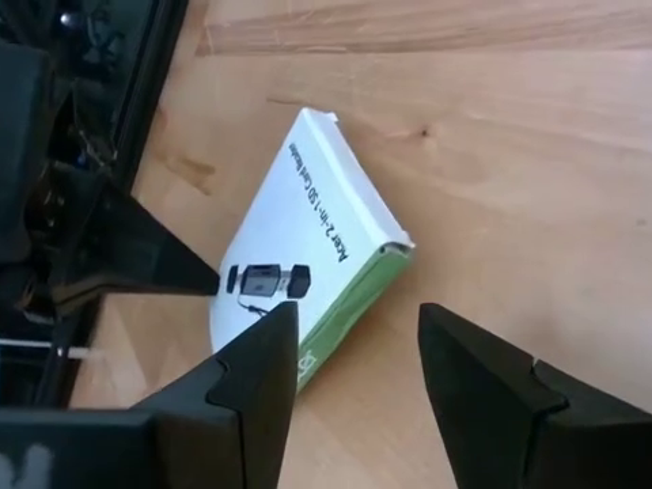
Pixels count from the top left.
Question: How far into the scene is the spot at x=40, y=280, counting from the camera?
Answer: ~185 millimetres

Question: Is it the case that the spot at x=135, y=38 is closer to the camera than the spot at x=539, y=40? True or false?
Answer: false

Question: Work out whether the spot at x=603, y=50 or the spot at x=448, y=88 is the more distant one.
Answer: the spot at x=448, y=88

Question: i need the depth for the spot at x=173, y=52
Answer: ~421 millimetres

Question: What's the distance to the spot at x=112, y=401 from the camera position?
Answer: ~367 millimetres

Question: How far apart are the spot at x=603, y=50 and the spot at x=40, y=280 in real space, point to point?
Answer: ~217 millimetres

